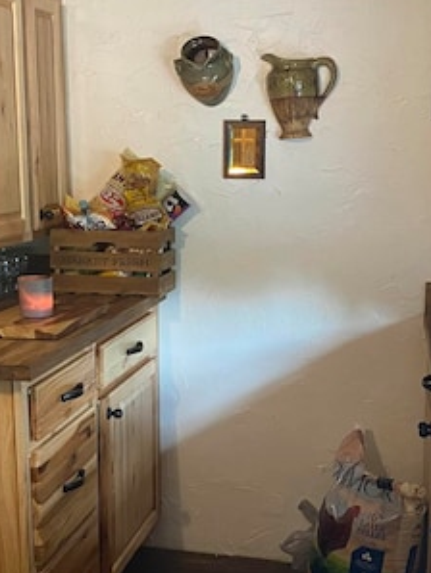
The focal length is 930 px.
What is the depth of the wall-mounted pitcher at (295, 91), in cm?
299.2
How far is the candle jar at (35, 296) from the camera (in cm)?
259.6
